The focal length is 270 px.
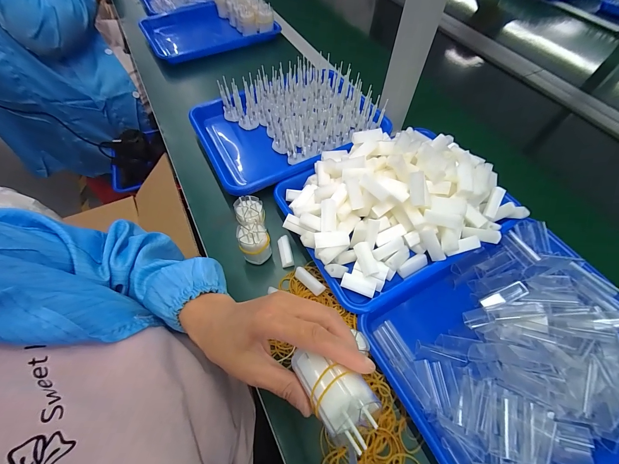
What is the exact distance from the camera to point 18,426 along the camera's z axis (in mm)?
155

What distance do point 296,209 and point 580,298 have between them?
378mm

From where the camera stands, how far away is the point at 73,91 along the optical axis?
85.2 cm

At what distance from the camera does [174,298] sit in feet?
0.862

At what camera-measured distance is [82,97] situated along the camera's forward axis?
2.848 feet

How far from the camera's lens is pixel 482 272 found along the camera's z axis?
1.223 ft

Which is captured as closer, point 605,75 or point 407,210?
point 407,210

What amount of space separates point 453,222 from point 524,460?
0.260 meters

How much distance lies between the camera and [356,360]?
0.601ft

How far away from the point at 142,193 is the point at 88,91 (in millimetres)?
399

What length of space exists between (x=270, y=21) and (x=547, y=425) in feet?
3.067

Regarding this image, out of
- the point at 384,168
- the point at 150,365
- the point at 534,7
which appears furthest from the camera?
the point at 534,7

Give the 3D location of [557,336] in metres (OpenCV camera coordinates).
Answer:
(0.282, 0.119, 0.308)

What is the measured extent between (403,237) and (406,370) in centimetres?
17.1

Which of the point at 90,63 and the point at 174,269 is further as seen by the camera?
the point at 90,63

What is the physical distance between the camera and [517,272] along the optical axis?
1.220 feet

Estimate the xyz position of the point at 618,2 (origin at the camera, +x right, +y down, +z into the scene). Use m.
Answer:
(1.047, -0.778, 0.919)

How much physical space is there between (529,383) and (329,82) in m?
0.591

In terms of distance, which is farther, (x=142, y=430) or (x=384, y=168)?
(x=384, y=168)

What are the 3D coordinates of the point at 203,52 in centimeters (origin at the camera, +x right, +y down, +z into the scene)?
(-26.8, -45.5, 68.6)

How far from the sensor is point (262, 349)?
0.218 metres

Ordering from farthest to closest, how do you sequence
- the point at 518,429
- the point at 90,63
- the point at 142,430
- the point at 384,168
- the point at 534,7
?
the point at 534,7, the point at 90,63, the point at 384,168, the point at 518,429, the point at 142,430

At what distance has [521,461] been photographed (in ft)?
0.868
